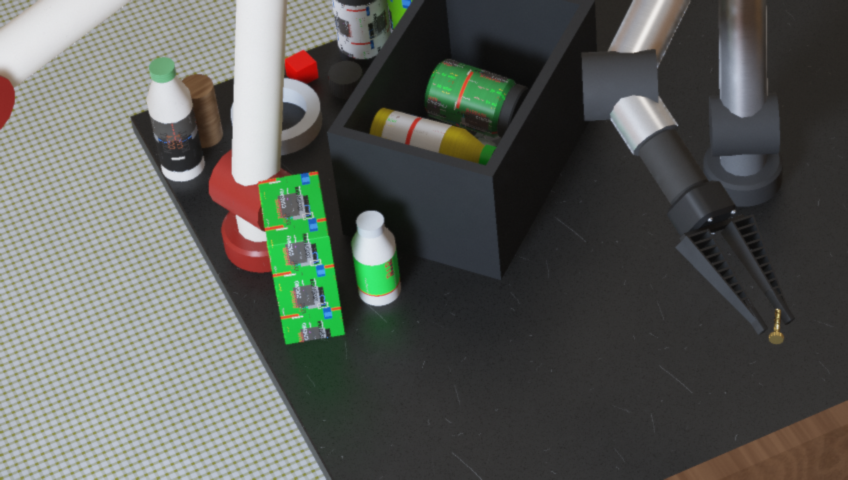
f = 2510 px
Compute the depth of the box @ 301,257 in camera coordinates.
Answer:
8.9 ft, roughly.
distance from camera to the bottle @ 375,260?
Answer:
Maybe 9.1 ft.
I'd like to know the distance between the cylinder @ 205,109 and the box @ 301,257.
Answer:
roughly 1.1 ft
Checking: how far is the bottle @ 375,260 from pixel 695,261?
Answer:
The distance is about 1.5 ft.
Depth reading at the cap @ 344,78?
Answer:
It's roughly 10.0 ft from the lens.
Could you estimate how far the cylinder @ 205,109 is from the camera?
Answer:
I'd estimate 9.8 ft.
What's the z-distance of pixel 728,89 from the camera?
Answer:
The depth is 9.2 ft.
